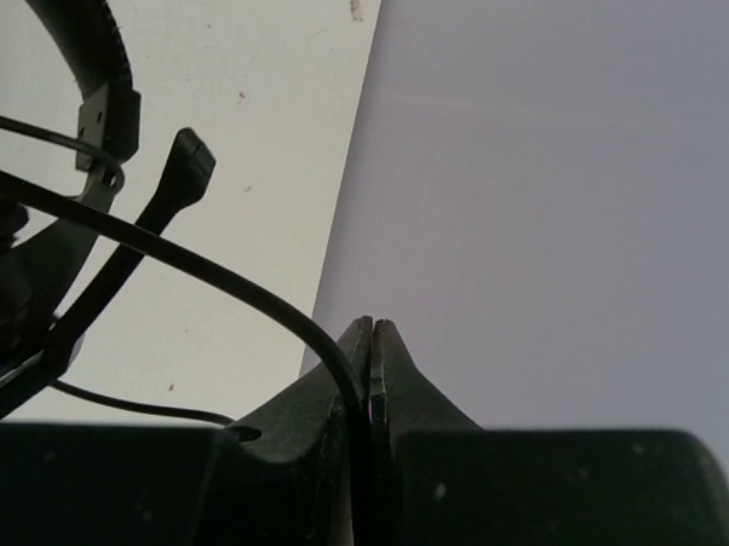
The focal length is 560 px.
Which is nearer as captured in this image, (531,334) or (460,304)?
(531,334)

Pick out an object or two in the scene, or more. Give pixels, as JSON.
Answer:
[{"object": "thin cord", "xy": [210, 267]}]

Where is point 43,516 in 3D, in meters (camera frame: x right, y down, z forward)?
(-0.018, 0.014, 0.032)

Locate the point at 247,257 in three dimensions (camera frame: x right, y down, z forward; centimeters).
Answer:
(-12.2, -1.7, 59.4)

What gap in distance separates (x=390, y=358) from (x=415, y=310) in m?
0.571

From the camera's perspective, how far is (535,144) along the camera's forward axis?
0.618 meters

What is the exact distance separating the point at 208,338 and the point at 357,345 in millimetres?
479

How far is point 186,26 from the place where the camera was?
1.517 ft

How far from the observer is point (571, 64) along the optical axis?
603mm

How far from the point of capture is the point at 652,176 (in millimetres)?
561

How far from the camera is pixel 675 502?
0.030 meters

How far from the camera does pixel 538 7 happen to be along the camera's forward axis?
0.622m

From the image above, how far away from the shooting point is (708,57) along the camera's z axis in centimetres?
54.0

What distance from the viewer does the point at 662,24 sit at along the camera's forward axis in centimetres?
56.1

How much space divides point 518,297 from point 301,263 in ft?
0.849

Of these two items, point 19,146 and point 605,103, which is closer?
point 19,146

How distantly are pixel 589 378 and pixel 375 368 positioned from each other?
0.542m

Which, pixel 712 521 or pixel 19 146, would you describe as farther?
pixel 19 146
